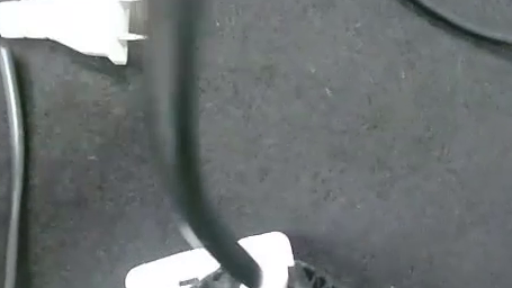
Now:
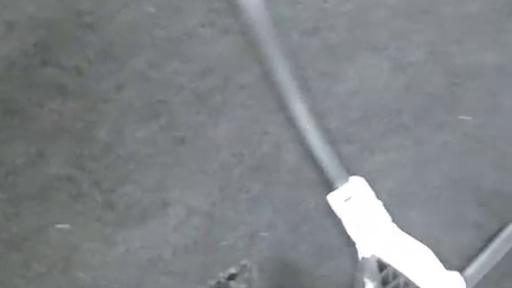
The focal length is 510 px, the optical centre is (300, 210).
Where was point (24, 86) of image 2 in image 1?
out of view
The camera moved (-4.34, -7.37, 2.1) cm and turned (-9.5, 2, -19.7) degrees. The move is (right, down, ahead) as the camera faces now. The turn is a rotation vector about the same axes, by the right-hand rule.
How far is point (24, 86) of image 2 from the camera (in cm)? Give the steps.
In image 1: out of view, so can't triangulate
Estimated depth ≈ 12.4 cm
